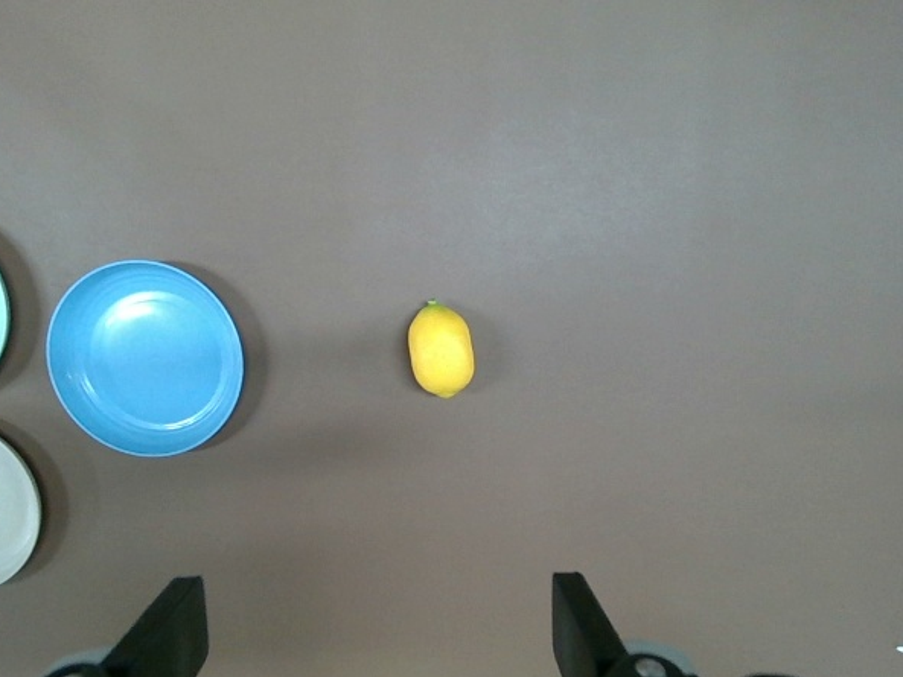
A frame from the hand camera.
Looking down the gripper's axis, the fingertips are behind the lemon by 37 centimeters.
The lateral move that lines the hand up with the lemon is 3 centimeters to the right.
